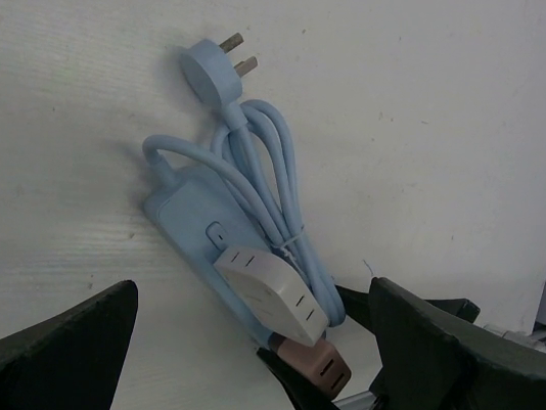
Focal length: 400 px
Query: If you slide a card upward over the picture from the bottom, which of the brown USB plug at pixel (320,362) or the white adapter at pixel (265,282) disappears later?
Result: the white adapter
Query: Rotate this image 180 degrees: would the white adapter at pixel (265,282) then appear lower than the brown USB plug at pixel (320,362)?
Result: yes
